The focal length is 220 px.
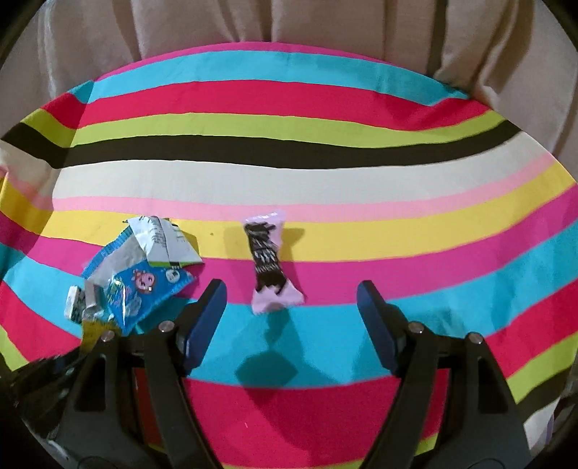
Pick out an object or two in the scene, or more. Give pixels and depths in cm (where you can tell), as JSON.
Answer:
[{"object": "striped tablecloth", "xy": [325, 180], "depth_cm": 26.0}, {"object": "blue packet", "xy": [144, 288], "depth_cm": 13.4}, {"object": "beige curtain", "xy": [289, 21]}]

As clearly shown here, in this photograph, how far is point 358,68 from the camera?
290mm

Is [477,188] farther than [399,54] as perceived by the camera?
No

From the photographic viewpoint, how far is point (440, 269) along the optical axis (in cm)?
18.5

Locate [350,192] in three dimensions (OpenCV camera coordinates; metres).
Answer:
(0.067, -0.038, 0.249)

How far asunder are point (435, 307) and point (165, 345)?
0.203 metres

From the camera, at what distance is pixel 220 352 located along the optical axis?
5.27 inches

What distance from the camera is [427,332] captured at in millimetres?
67

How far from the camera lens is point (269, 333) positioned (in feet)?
0.484

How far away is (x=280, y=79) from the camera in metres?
0.290

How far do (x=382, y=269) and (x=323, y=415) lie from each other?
13.4cm

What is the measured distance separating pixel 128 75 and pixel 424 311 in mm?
576

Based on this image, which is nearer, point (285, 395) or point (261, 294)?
point (285, 395)

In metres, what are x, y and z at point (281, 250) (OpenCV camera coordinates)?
(-0.009, 0.023, 0.199)

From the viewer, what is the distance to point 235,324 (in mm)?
150

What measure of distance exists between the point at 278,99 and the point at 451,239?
0.963 feet

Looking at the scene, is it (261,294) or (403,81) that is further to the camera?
(403,81)

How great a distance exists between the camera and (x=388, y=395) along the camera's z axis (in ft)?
0.375
